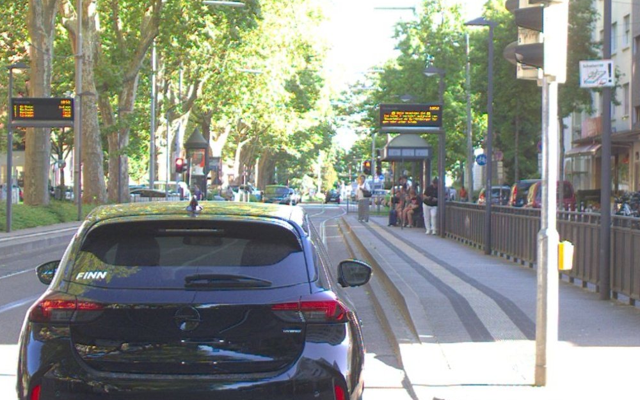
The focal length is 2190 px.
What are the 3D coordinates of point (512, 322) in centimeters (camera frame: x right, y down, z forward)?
(188, 119, 2143)

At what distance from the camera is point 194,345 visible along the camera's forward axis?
9.88 m

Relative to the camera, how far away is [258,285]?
1009cm

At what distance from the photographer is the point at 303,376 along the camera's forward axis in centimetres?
1001

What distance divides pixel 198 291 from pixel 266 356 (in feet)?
1.41

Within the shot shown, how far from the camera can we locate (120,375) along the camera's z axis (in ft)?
32.8

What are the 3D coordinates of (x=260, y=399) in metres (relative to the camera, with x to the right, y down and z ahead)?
(-0.27, 0.90, 9.92)

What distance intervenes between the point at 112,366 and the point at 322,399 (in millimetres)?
978

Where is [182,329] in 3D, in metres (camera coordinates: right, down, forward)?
(-0.62, 0.59, 9.94)

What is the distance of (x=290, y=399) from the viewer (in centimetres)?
994

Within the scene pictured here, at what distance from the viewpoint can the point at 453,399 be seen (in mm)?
15578

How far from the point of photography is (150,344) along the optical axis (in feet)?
32.8

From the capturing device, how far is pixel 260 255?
10316 mm

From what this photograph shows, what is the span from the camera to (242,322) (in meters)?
9.93
